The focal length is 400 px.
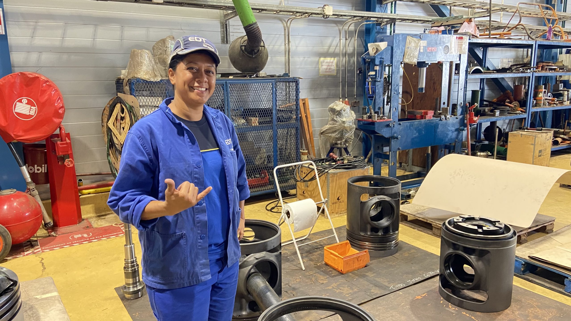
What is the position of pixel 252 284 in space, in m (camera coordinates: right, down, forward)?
(-0.20, 0.73, 2.35)

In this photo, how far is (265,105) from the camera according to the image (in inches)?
218

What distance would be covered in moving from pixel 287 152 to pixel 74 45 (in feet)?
9.97

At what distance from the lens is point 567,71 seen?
7840 millimetres

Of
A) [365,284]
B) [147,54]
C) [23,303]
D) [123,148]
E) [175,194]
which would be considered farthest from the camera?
[147,54]

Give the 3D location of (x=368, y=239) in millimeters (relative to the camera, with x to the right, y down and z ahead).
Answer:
(781, 743, 3736)

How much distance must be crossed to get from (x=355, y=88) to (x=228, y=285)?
581 cm

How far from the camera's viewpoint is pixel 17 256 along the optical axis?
3.82 metres

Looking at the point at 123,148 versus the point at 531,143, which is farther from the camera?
the point at 531,143

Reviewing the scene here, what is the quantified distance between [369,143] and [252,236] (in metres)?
3.48

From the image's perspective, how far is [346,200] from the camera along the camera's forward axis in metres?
4.51

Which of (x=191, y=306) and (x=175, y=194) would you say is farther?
(x=191, y=306)

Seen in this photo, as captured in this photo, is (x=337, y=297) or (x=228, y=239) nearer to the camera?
(x=228, y=239)

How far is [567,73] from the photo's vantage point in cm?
778

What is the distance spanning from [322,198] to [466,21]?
13.1 ft

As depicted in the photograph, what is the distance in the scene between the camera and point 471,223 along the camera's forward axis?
111 inches

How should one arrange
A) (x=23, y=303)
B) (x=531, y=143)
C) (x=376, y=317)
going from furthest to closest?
(x=531, y=143), (x=376, y=317), (x=23, y=303)

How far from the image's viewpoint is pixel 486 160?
4.14 metres

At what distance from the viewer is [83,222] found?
15.3ft

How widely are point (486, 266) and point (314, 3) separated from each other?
5.14m

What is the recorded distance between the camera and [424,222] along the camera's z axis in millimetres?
4594

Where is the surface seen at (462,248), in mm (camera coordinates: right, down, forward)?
(1204, 598, 2715)

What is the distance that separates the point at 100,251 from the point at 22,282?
1.63m
